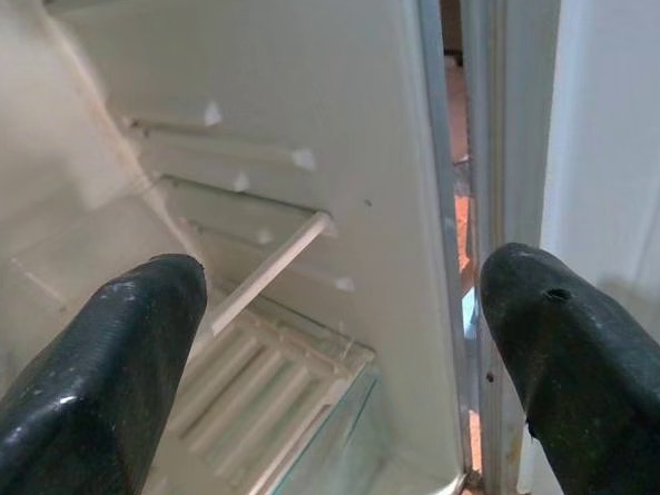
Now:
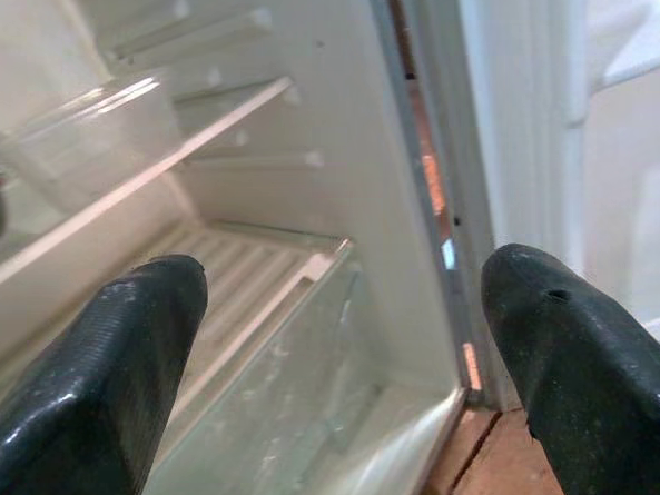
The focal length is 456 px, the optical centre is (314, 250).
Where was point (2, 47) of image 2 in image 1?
[5, 127]
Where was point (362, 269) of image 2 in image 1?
[380, 372]
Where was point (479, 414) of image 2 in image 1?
out of view
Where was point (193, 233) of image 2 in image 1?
hidden
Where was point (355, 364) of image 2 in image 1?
[362, 453]
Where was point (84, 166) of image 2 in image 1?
hidden
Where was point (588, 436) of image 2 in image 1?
on the gripper
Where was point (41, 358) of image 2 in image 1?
on the gripper
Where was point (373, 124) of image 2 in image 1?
[416, 281]
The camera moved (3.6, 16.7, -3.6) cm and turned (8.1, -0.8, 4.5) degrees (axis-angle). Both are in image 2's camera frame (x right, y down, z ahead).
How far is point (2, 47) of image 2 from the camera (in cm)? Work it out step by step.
Same point in image 1: (5, 127)
Lens distortion: small
Without the rotation = (5, 127) rotated by (-8.1, 0.8, -4.5) degrees = (15, 218)
Parallax in y = 218 - 47 = 171 px
Pixels from centre = 218 - 250 = -32 px
Depth = (focal length * move down - pixels from centre * move ahead) / parallax = (456 * 16.7 - (-32) * (-3.6)) / 171 = (7615.2 - 115.2) / 171 = 7500 / 171 = 43.9 cm
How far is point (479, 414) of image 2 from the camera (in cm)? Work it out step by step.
Same point in image 1: out of view, so can't triangulate
Depth by eye: about 54.2 cm
